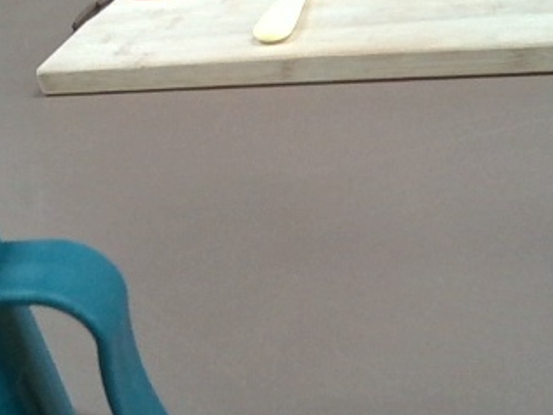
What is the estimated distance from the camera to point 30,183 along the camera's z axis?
327 mm

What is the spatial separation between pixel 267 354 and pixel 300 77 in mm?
196

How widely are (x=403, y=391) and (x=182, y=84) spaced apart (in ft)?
0.799

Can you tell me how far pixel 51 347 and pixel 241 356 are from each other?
0.069 metres

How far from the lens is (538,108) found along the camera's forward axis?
32.4cm

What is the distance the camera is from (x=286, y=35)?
38.3 cm

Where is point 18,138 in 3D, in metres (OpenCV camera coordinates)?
(-0.144, -0.038, 0.368)

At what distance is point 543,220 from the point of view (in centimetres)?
25.8

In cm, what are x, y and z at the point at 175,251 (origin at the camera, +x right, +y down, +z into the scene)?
(-4.1, 1.8, 26.8)

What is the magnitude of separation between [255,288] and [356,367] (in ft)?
0.169

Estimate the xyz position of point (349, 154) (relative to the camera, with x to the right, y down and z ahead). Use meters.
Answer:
(0.033, -0.024, 0.312)

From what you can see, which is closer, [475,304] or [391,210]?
[475,304]

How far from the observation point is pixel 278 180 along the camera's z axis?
0.991ft

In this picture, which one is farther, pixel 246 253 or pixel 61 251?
pixel 246 253

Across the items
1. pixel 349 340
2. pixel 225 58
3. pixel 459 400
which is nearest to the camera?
pixel 459 400

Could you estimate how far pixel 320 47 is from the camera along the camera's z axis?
1.213ft

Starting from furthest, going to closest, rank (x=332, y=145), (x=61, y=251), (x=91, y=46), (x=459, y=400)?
(x=91, y=46)
(x=332, y=145)
(x=459, y=400)
(x=61, y=251)

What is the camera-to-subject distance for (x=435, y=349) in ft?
0.697

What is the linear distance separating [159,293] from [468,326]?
10.9 cm

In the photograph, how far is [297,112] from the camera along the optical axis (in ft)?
1.150

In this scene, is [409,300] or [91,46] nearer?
[409,300]

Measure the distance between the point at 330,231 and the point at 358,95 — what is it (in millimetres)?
115

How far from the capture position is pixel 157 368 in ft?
0.716
